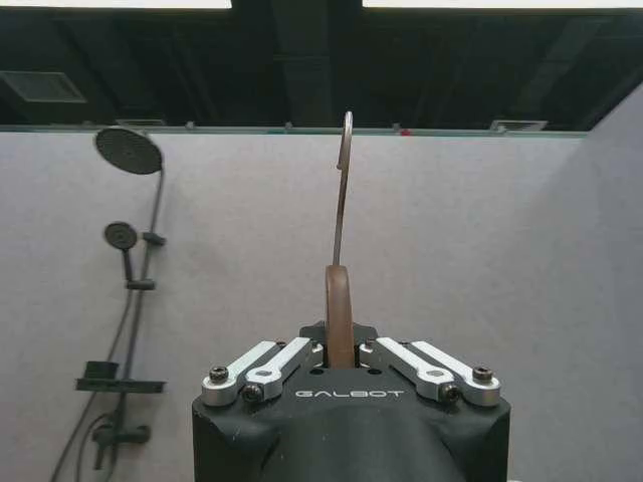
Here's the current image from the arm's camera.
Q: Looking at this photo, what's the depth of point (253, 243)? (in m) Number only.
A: 1.60
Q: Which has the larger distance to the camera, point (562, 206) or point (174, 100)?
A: point (174, 100)
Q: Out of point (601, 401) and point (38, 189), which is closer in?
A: point (601, 401)
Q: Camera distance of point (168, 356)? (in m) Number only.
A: 1.47
